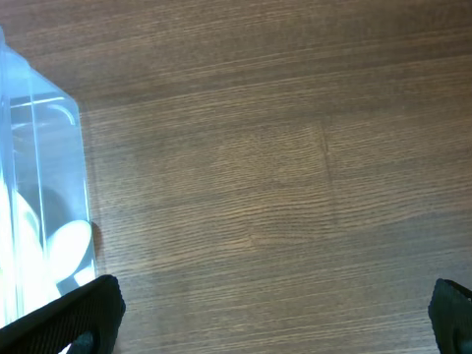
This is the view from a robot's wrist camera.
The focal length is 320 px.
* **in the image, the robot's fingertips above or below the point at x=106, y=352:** Above.
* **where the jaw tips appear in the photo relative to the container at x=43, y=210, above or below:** Below.
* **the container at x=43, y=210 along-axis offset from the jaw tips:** 16 centimetres.
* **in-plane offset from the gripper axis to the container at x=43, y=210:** Left by 20 centimetres, down by 7 centimetres.
